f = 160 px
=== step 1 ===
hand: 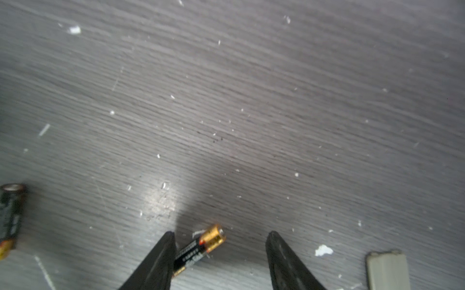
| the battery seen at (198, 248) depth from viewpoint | 3.7 inches |
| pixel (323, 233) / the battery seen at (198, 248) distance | 3.1 inches |
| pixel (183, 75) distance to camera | 3.7 inches |
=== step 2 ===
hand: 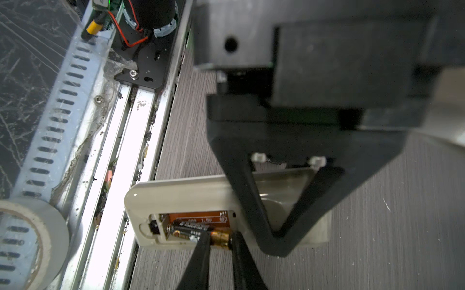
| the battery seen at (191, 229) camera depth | 4.1 inches |
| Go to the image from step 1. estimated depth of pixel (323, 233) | 4.0 inches |
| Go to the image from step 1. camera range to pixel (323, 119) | 3.8 inches |
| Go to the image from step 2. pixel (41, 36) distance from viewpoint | 7.7 inches |
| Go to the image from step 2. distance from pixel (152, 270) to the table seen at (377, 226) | 13.5 inches |
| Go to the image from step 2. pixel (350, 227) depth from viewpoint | 10.0 inches |
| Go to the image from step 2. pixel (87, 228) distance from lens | 7.1 inches |
